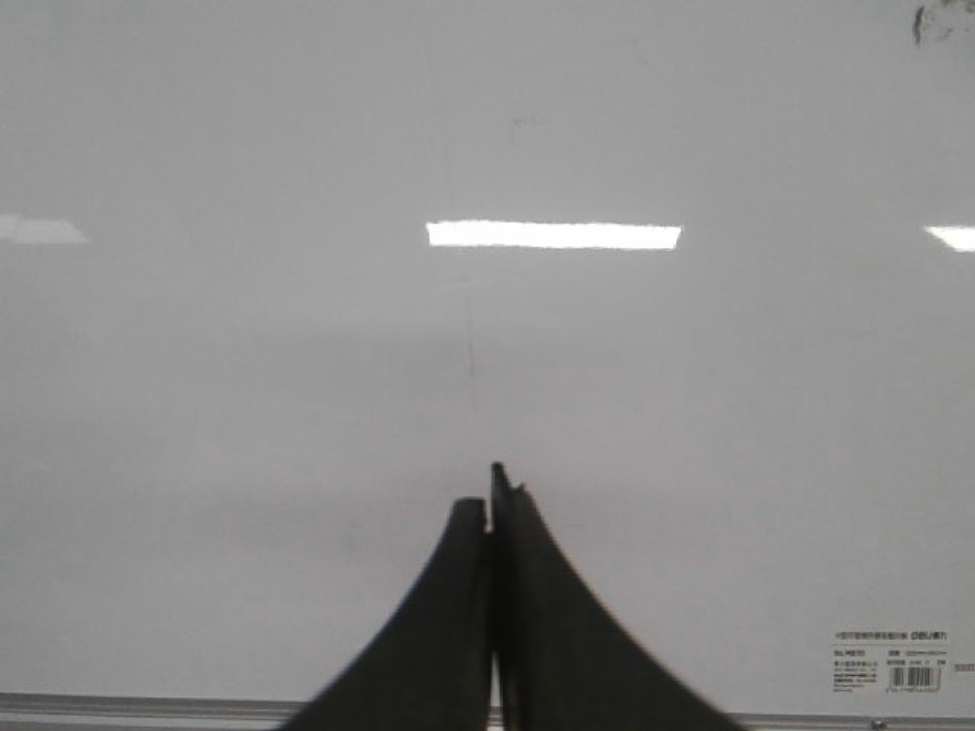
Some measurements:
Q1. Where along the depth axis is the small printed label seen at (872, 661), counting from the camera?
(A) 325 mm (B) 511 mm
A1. A

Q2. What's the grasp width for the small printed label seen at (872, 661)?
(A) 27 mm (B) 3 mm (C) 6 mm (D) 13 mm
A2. A

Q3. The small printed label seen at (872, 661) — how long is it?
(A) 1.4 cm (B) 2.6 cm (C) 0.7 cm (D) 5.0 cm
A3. D

